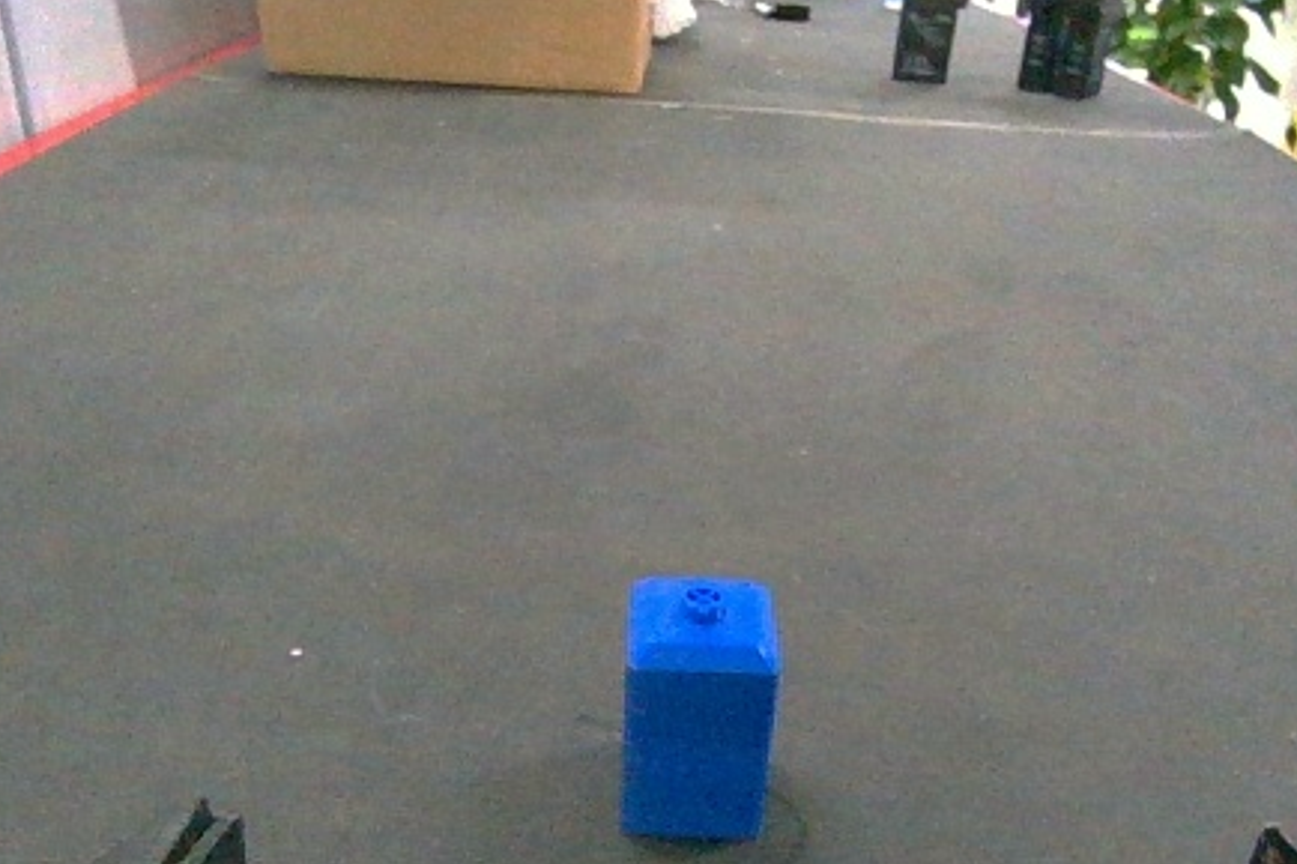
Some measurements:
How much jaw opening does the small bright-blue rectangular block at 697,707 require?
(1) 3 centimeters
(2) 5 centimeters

(2)

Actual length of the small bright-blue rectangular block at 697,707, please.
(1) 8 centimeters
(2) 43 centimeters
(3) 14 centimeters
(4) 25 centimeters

(1)

